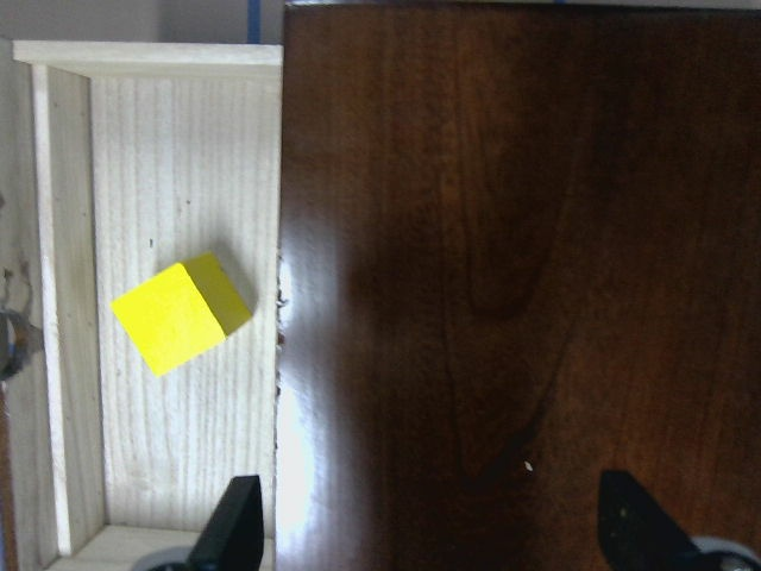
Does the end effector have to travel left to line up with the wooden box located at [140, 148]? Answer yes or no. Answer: yes
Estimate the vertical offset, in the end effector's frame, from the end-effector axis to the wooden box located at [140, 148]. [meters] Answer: 0.122 m up
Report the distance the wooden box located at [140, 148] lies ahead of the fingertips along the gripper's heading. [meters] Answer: about 0.191 m
